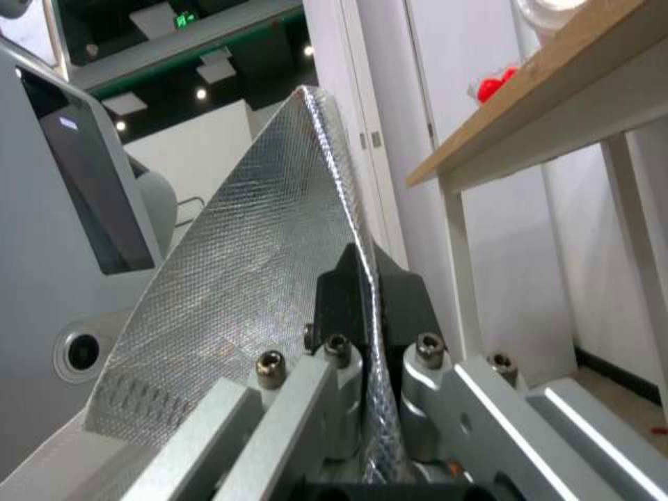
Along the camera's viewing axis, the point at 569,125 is 15.0 inches out.
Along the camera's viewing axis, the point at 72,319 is 9.4 inches out.
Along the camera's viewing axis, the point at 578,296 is 50.2 inches out.
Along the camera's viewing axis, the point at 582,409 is 2.8 inches out.
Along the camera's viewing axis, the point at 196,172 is 121.6 inches out.
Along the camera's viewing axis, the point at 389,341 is 3.8 inches out.
